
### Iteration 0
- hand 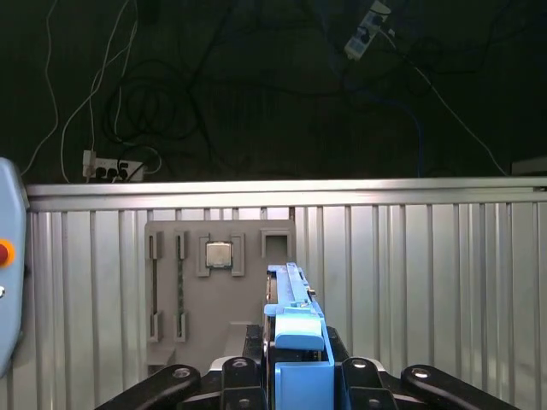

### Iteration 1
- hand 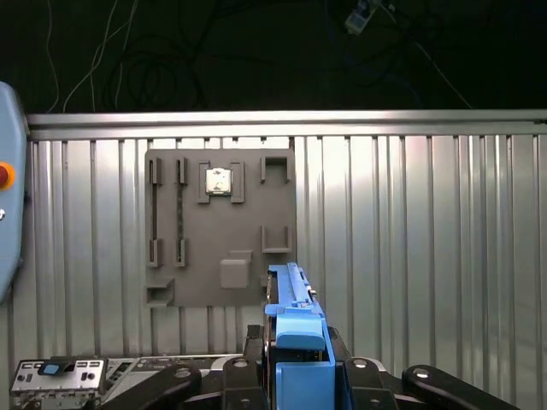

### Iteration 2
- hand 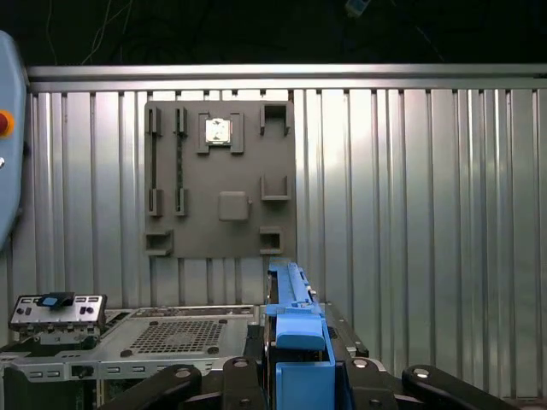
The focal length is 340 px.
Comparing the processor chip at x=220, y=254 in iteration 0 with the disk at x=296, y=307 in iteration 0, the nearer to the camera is the disk.
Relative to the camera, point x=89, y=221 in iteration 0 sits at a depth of 47 centimetres.
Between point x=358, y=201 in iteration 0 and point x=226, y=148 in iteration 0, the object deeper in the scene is point x=226, y=148 in iteration 0.
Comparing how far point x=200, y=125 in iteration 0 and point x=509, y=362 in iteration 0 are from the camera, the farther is point x=200, y=125 in iteration 0.
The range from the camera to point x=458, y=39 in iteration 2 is 134 centimetres.
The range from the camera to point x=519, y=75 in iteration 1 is 135 centimetres.
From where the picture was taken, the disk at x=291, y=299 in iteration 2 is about 17 centimetres away.
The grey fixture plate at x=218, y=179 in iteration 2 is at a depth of 47 centimetres.
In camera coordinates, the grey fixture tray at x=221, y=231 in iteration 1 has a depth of 47 centimetres.
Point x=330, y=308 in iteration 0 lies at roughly 48 centimetres from the camera.
